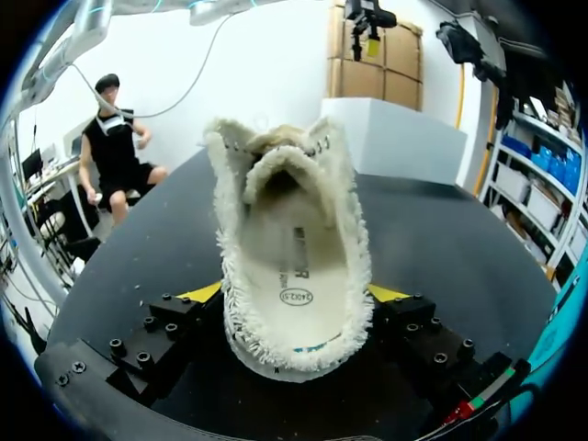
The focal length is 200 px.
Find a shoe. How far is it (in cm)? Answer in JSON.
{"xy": [294, 267], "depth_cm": 11.5}
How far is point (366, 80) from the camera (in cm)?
107.5
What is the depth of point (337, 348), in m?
0.065
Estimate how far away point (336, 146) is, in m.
0.106
